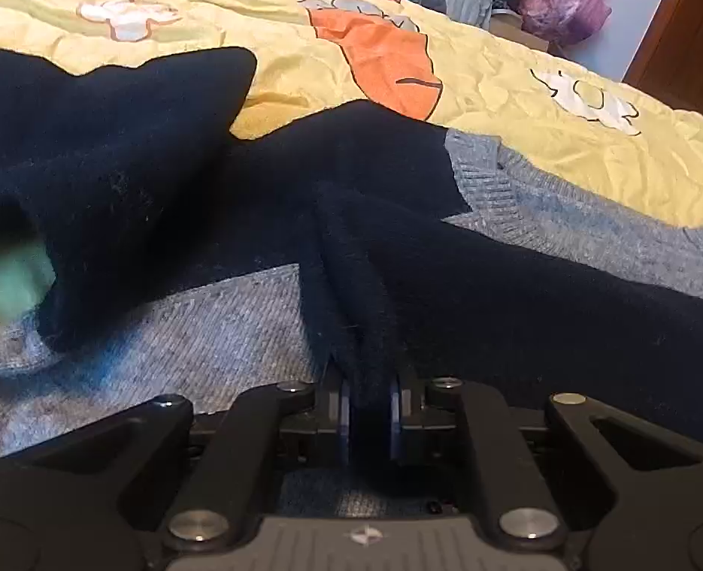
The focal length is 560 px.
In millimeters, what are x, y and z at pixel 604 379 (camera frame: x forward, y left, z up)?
(168, -81, -32)

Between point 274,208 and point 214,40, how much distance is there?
6.53 inches

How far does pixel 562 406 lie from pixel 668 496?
0.032 meters

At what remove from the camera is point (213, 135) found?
16.7 centimetres

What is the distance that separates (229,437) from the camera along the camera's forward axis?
8.5 centimetres

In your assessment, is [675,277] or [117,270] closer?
[117,270]

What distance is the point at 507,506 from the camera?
0.214 ft

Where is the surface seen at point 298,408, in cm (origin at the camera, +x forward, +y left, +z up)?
(10.6, 1.0, -2.4)

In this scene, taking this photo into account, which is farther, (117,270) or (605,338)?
(605,338)

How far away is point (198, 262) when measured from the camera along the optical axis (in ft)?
0.530

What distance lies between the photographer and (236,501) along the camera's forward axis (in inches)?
2.65

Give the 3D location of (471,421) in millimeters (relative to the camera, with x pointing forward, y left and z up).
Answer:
(91, -20, -23)

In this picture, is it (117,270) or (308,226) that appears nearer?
(117,270)

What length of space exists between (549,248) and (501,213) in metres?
0.026

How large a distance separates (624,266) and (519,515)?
0.206 meters

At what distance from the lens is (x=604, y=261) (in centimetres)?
23.7

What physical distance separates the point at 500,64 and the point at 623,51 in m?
1.936

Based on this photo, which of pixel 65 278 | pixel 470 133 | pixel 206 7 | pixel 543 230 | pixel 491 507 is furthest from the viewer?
pixel 206 7

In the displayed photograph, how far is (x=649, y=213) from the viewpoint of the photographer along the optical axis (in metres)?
0.299

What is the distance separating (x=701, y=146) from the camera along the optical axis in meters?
0.423

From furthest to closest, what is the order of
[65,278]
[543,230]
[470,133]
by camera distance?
[470,133] → [543,230] → [65,278]

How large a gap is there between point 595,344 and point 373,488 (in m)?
0.092

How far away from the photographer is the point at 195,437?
0.302 ft
